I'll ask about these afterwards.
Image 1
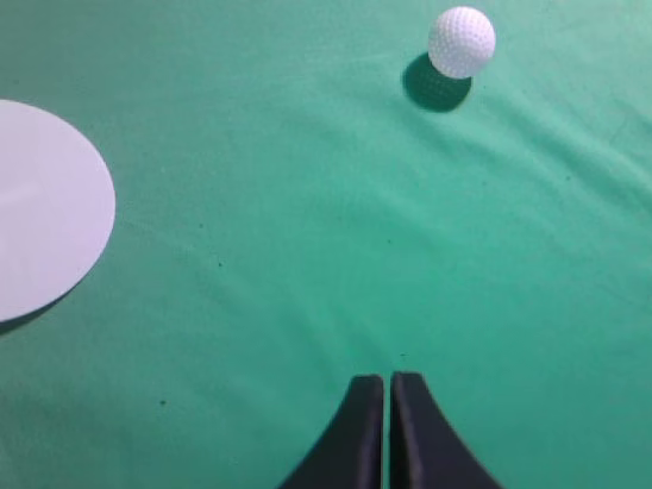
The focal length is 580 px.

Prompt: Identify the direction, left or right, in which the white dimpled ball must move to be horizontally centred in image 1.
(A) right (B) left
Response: (B)

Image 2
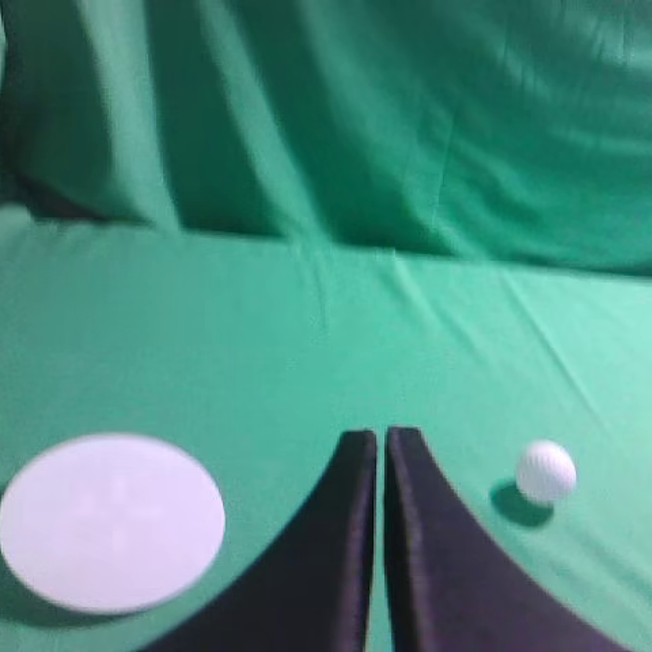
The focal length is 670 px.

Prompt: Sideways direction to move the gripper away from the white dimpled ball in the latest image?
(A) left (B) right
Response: (A)

